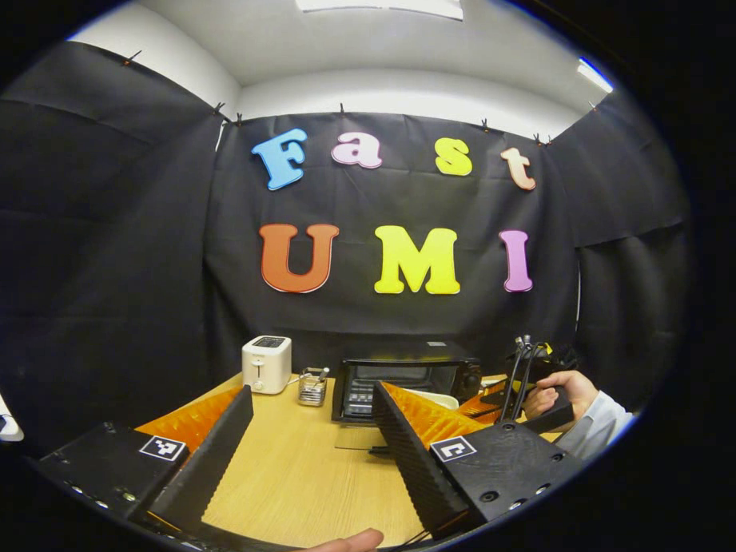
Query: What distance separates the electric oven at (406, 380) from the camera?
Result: 672mm
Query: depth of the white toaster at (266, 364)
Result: 586mm
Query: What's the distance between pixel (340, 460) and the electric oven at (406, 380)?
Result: 359mm
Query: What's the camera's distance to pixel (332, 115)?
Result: 1033mm
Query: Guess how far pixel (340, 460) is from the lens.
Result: 349mm
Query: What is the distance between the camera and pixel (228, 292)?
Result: 874mm
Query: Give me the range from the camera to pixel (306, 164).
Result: 990mm
